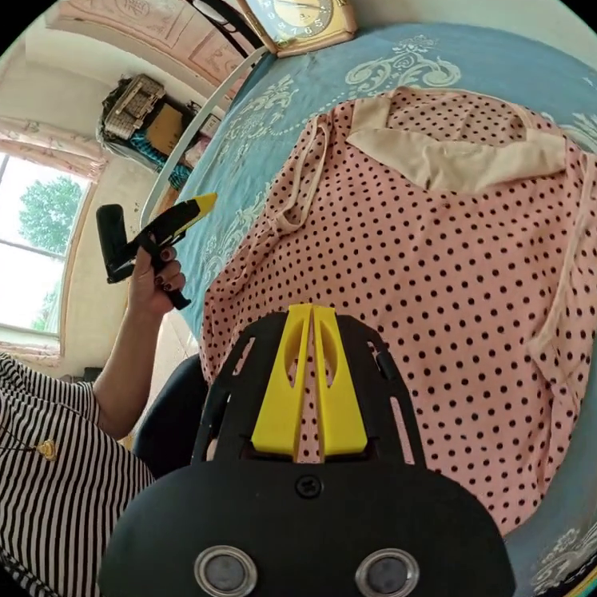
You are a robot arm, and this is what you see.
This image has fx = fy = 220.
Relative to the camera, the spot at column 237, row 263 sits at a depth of 12 inches.
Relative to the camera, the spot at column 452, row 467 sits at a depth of 5 inches.
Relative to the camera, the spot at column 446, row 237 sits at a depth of 6 inches.
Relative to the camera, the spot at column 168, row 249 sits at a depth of 10 inches.
